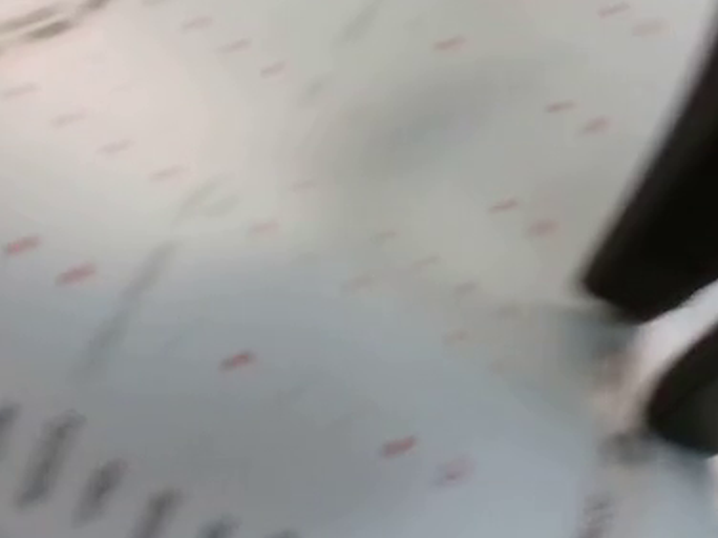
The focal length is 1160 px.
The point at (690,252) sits 0.203 meters from the camera.
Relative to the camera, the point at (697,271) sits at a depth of 0.207 meters.
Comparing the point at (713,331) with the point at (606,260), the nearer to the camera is the point at (713,331).
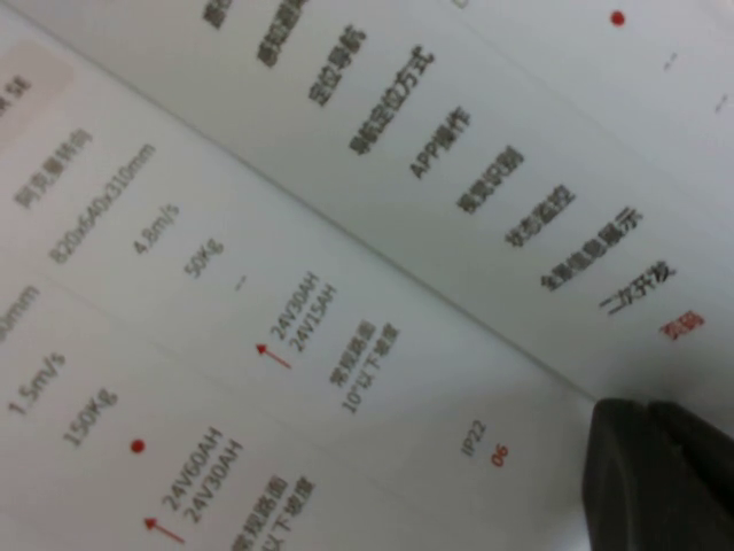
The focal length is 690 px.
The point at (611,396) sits 0.116 meters from the camera.
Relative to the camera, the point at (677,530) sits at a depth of 0.067 meters.
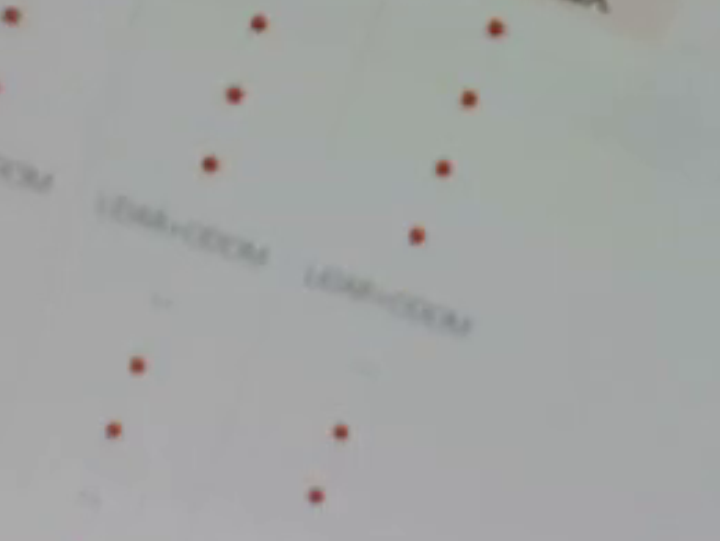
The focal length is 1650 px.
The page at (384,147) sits 0.211 meters from the camera.
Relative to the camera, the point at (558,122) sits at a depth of 0.208 meters.
